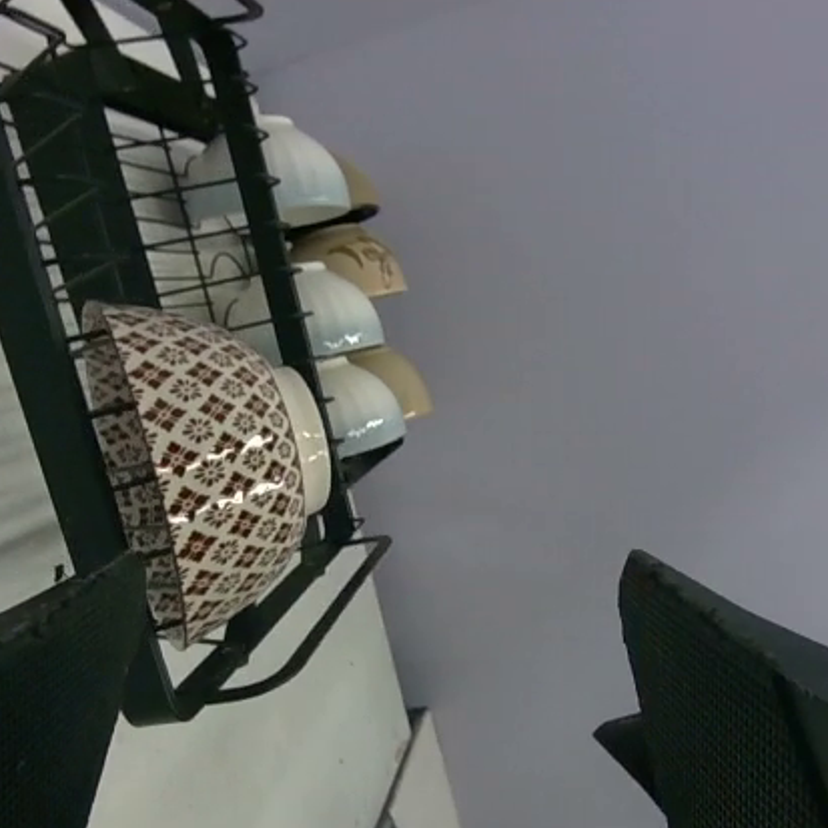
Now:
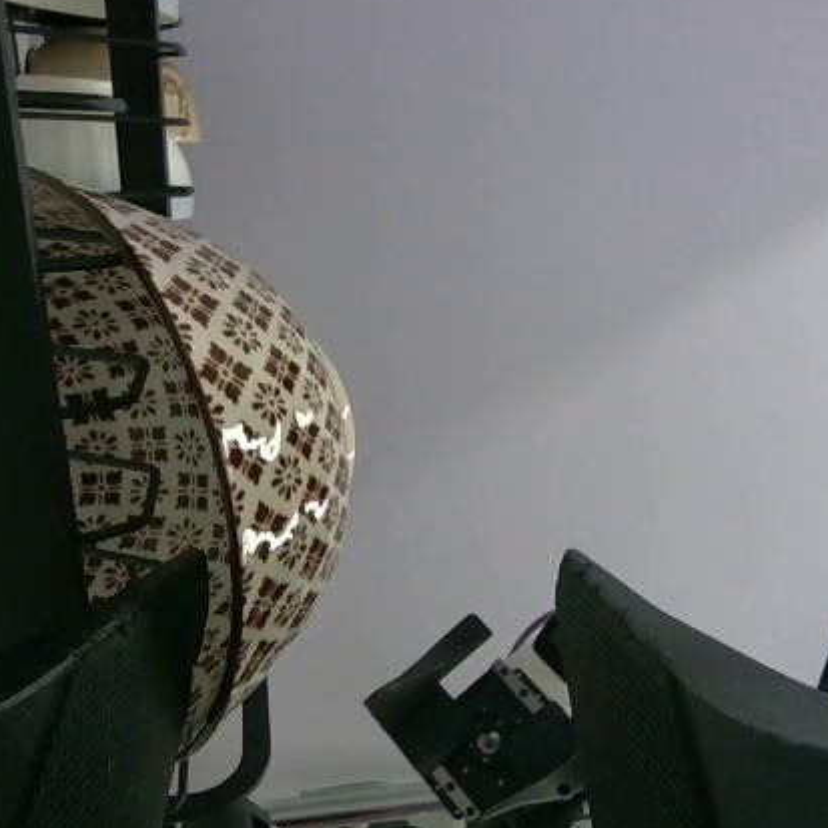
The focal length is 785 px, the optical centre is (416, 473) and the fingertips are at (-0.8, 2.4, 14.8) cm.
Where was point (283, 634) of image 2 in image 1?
[227, 570]
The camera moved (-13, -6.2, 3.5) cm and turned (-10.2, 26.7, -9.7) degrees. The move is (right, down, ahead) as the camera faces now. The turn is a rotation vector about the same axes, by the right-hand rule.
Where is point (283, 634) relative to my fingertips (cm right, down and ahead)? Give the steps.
Match in image 1: (227, 570)
Lens distortion: small
With the camera's turn undone = (227, 570) rotated by (10.2, -26.7, 9.7) degrees = (-252, 355)
Shift in x = -252 - 283 = -535 px
Pixels from centre = -252 - 416 = -668 px
Depth = (focal length * move right - pixels from centre * move ahead) / shift = (785 * (-13) - (-668) * 3.5) / (-535) = (-10205 - (-2338)) / (-535) = -7867 / (-535) = 14.7 cm
Right of the camera = (x - centre x) * depth / focal length = (283 - 416) * 14.7 / 785 = -2.5 cm
Down from the camera = (y - centre y) * depth / focal length = (634 - 473) * 14.7 / 785 = 3.0 cm
From the fingertips = (right, down, depth) - fingertips = (-2.5, 3.0, 14.7) - (-0.8, 2.4, 14.8) = (-1.7, 0.6, -0.1) cm
If I closed now, would that point be between the fingertips? yes
